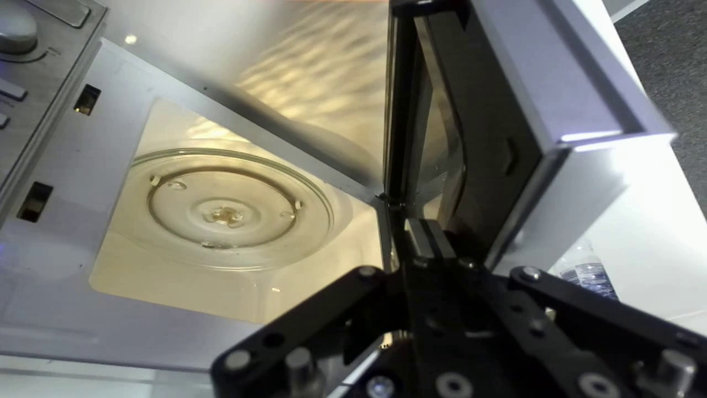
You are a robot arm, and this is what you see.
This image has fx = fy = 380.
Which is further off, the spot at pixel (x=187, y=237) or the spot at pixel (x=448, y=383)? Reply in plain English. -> The more distant is the spot at pixel (x=187, y=237).
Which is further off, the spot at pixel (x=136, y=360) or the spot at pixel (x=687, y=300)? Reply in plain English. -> The more distant is the spot at pixel (x=687, y=300).
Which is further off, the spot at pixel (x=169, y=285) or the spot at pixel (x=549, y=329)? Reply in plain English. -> The more distant is the spot at pixel (x=169, y=285).
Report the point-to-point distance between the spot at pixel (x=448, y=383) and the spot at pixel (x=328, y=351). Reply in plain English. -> Straight line: 3.8 cm.
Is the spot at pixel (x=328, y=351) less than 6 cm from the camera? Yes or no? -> no
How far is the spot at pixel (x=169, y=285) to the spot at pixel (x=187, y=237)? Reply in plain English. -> approx 8.3 cm
